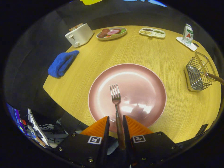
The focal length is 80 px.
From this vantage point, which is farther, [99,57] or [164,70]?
[99,57]

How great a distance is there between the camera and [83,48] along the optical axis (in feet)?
1.304

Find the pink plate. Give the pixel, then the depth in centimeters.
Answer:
[151, 79], 17.1 centimeters

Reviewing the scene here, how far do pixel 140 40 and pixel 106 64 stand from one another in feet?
0.745

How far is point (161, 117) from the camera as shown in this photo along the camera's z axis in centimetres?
13.2

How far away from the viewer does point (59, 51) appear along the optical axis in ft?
1.868

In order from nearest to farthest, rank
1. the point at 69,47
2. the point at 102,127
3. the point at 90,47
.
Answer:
the point at 102,127 → the point at 90,47 → the point at 69,47

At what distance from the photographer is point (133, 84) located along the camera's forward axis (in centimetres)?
18.6

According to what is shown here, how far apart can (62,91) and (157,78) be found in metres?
0.334

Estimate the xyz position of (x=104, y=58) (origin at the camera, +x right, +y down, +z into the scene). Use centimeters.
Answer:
(-2.8, -11.5, 28.1)

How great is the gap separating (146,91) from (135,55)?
0.521ft

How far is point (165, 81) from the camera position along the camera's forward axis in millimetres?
168

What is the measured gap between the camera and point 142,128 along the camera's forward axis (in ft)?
0.277

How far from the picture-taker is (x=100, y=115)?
168 millimetres

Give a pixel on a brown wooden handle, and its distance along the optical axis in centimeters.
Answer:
(119, 128), 11.6 centimeters

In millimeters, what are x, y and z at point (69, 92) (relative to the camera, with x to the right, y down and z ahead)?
(-158, 35, 250)

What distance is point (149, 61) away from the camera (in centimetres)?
21.5

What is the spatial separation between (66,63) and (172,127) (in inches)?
18.84

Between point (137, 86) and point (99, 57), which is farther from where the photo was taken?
point (99, 57)
